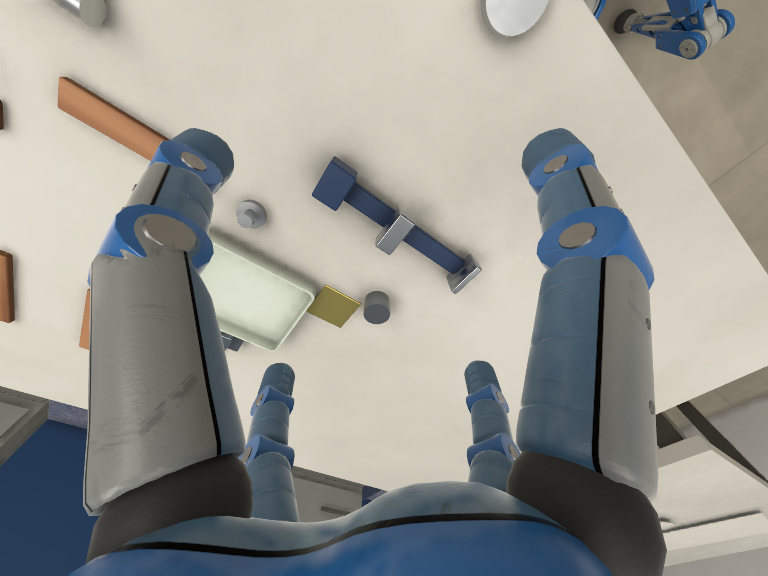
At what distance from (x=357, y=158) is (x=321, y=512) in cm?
247.4

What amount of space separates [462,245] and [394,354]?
0.633ft

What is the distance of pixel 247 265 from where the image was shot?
321 millimetres

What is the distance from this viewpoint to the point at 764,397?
173.9 cm

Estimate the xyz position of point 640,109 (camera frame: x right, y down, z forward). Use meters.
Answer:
(0.220, -0.153, 0.240)

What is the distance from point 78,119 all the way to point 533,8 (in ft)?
1.19

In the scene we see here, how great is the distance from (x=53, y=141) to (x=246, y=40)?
0.20 m

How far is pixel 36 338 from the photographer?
388mm

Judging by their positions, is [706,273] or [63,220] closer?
[63,220]

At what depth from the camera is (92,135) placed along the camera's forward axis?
24.6 cm

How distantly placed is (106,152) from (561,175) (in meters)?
0.36

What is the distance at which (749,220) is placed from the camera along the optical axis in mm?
1070

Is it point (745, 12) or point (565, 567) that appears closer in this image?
point (565, 567)

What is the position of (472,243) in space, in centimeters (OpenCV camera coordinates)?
(9.8, -4.9, 31.2)

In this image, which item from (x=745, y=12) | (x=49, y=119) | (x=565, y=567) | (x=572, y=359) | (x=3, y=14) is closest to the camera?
(x=565, y=567)

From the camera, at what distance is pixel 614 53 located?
218 mm

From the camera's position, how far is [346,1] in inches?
7.86

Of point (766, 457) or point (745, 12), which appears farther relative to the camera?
point (766, 457)

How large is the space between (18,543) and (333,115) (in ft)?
4.35

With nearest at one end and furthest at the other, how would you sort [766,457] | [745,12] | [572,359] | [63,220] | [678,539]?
[572,359]
[63,220]
[745,12]
[678,539]
[766,457]

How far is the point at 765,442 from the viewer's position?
5.442 ft

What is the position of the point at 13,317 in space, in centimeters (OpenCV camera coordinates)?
(-47.7, 3.8, 36.1)

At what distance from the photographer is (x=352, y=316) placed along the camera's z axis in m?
0.37
